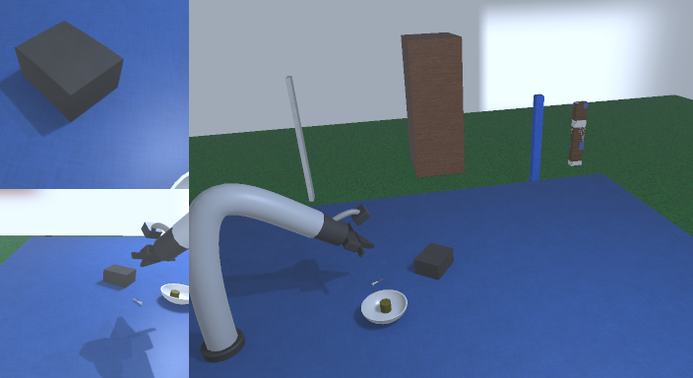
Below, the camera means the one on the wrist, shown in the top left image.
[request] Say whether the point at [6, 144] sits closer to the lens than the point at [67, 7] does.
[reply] yes
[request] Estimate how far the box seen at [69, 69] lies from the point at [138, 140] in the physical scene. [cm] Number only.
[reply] 10.4
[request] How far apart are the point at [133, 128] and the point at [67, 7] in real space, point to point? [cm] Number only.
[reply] 25.6
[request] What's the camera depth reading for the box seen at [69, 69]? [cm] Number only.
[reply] 22.4
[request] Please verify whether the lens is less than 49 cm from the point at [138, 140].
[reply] yes
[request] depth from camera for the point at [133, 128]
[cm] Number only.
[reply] 24.5
